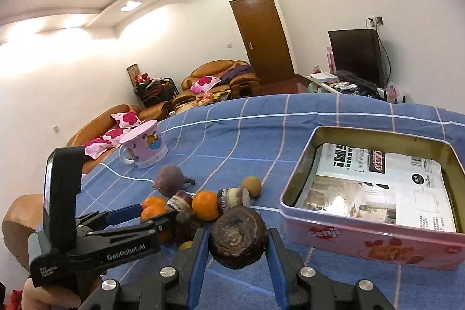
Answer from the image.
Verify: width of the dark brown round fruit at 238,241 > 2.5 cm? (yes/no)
yes
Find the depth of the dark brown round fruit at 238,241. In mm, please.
105 mm
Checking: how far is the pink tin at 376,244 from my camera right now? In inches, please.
4.9 in
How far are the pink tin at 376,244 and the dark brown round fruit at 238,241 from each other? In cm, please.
11.2 cm
